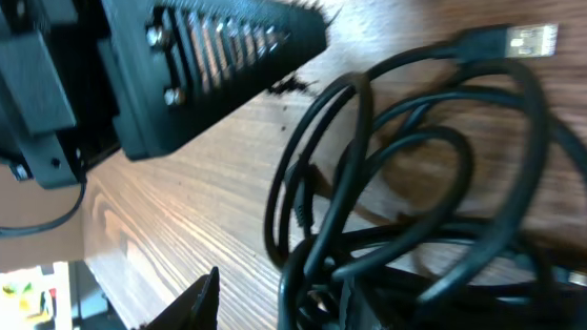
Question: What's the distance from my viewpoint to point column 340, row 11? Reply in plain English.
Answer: 19.8 centimeters from the camera.

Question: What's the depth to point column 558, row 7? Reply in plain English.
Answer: It's roughly 12.7 centimeters from the lens.

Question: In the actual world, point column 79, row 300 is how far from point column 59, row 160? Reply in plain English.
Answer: About 229.6 centimeters.

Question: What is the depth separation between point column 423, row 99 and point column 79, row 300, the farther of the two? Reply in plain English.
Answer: Around 176.2 centimeters deeper.

